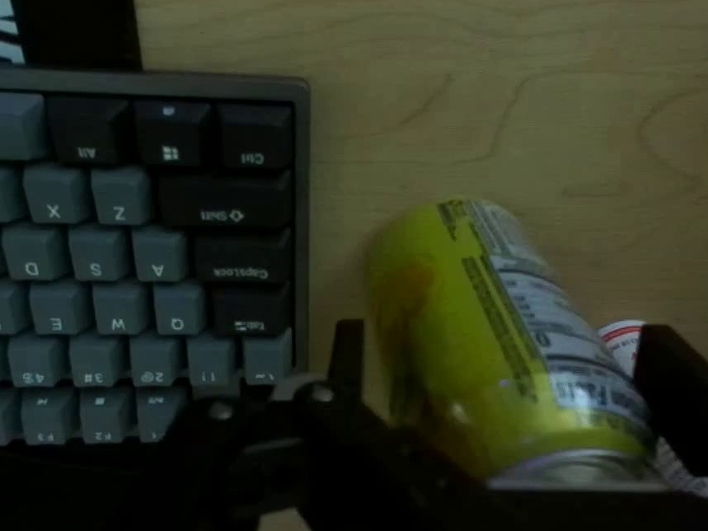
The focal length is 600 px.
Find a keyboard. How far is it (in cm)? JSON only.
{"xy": [117, 253], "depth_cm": 19.6}
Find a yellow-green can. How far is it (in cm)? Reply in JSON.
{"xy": [495, 327], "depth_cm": 16.2}
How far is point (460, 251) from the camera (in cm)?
18.9
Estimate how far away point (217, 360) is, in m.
0.21
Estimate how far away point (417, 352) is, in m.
0.18
